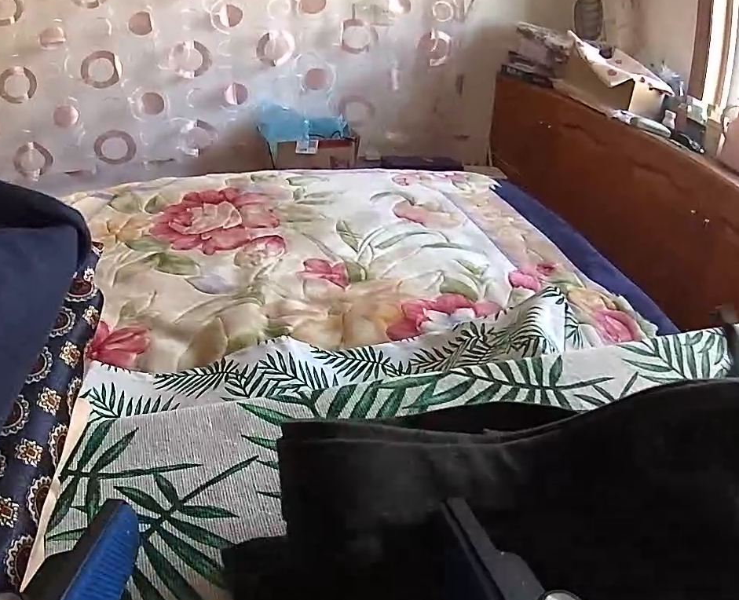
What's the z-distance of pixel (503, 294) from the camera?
Maybe 80.0 centimetres.
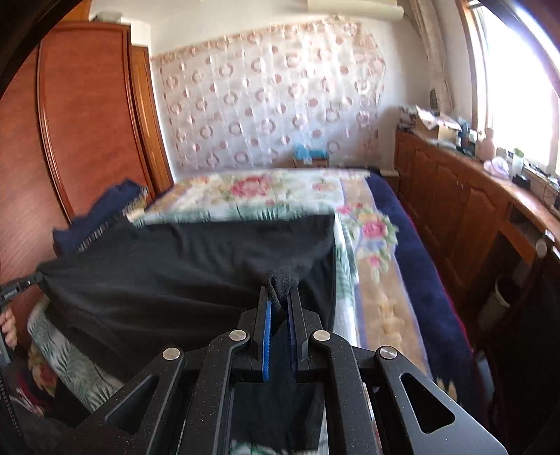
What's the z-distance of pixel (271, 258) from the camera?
Maybe 32.3 centimetres.
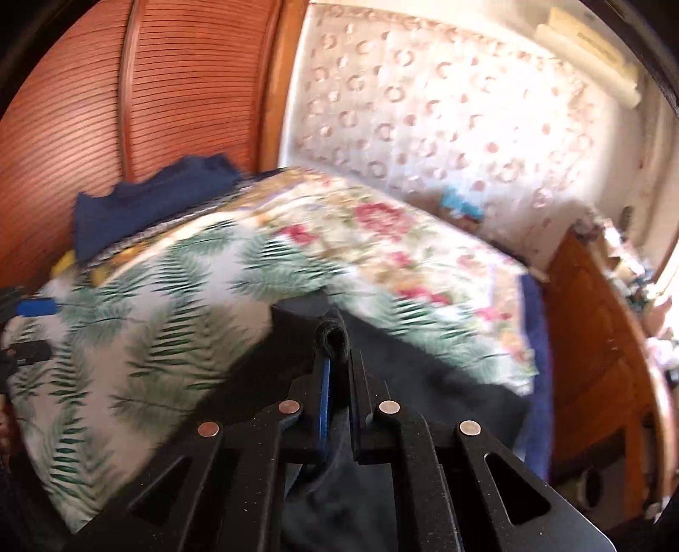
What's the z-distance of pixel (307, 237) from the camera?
Maybe 84.1 centimetres.
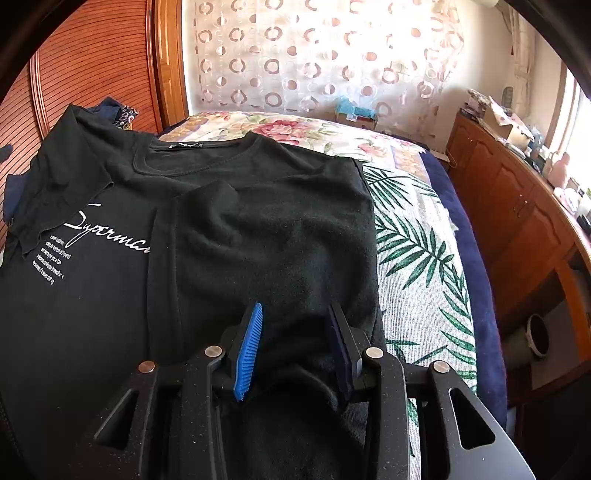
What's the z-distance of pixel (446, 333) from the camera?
Maybe 16.3 centimetres.
